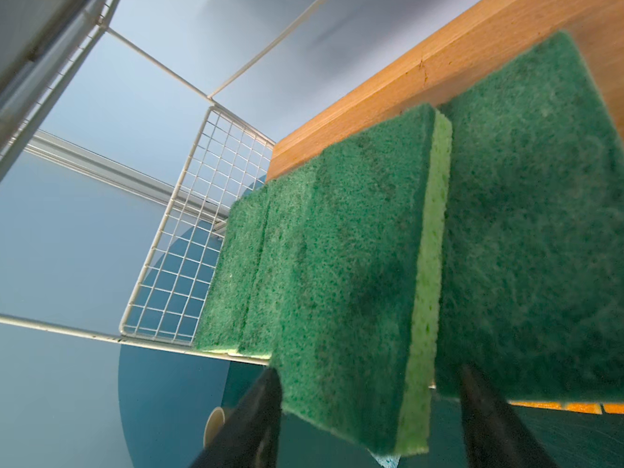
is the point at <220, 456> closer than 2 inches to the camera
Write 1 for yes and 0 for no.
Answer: 0
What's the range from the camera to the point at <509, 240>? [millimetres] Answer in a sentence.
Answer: The depth of the point at <509, 240> is 98 millimetres.
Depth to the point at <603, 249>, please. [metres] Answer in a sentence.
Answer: The point at <603, 249> has a depth from the camera of 0.077 metres.
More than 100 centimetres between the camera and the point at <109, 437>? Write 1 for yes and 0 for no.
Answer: 0
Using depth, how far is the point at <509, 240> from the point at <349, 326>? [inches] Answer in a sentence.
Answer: The actual distance between the point at <509, 240> and the point at <349, 326> is close to 2.5 inches.
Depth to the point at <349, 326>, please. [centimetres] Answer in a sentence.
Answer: Along the camera's viewing axis, the point at <349, 326> is 12.0 centimetres out.
